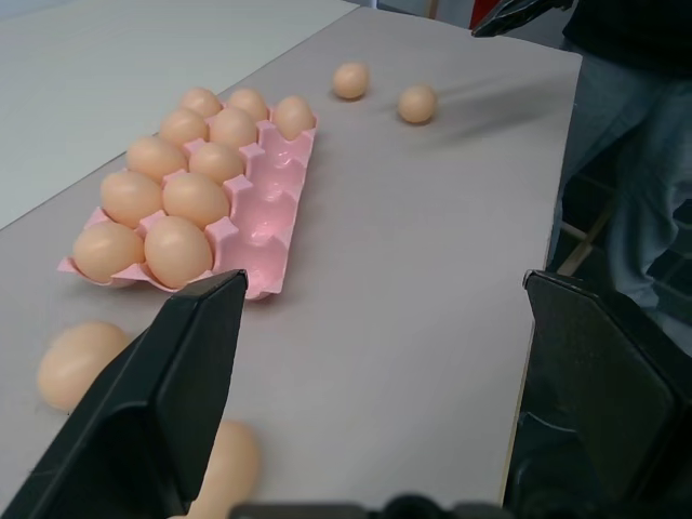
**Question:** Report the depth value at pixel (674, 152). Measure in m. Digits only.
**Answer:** 0.824

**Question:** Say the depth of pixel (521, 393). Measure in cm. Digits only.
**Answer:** 24.3

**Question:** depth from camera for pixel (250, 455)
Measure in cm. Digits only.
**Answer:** 19.1

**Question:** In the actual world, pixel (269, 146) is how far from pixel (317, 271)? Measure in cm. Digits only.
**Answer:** 12.0

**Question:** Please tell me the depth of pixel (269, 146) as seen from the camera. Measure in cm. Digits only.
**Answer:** 34.6

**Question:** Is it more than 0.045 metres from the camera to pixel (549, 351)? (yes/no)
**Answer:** yes

